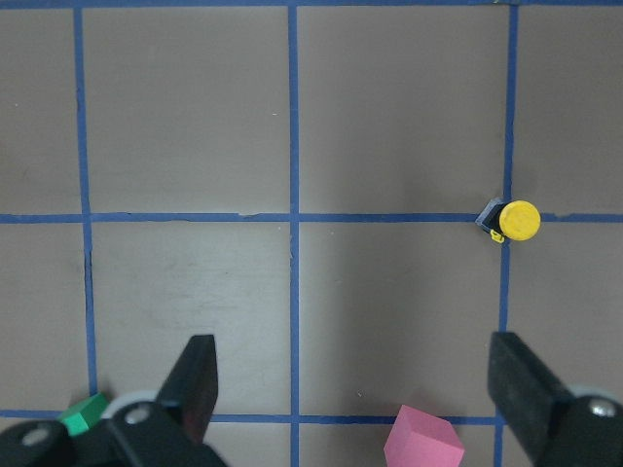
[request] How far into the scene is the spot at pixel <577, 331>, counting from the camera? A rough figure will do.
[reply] Approx. 0.52 metres
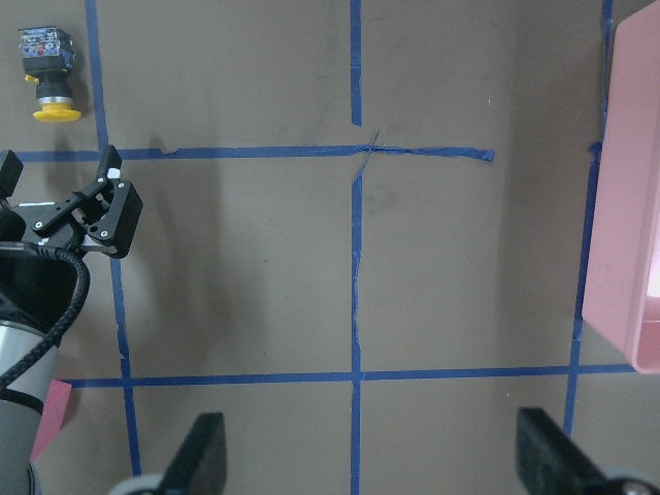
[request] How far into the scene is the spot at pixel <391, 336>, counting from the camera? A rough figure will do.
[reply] Approx. 0.50 metres
